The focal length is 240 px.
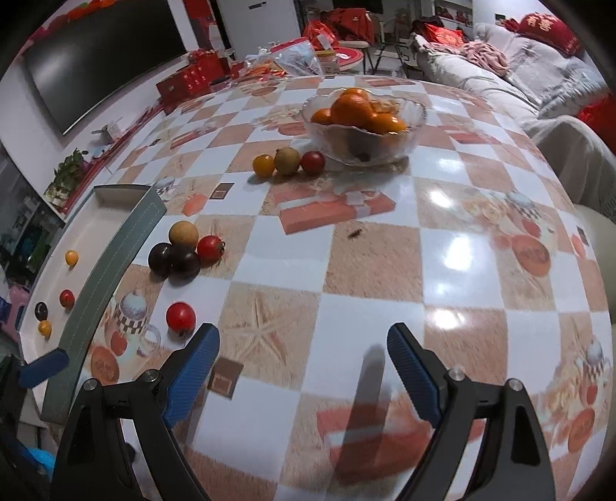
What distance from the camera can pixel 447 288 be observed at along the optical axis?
0.447 ft

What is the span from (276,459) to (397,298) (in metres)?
0.124

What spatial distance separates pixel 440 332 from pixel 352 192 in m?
0.132

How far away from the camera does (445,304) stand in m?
0.131

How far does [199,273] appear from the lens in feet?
0.577

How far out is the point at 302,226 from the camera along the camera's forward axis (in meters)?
0.183

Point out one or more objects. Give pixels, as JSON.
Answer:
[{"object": "scalloped glass bowl", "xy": [362, 134]}]

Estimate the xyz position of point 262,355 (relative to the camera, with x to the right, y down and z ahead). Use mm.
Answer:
(-24, 56, 136)

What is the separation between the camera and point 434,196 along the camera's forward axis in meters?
0.179

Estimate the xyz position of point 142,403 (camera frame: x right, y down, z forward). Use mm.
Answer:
(-52, 46, 54)

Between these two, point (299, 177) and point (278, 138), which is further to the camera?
point (278, 138)

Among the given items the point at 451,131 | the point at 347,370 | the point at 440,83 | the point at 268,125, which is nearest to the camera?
the point at 347,370

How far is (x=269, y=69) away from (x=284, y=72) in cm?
6.9

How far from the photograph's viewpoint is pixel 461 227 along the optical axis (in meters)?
0.158

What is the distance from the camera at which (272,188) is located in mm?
213

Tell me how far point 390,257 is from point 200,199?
0.635 feet

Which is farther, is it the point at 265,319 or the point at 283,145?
the point at 283,145

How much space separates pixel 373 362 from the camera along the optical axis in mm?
123
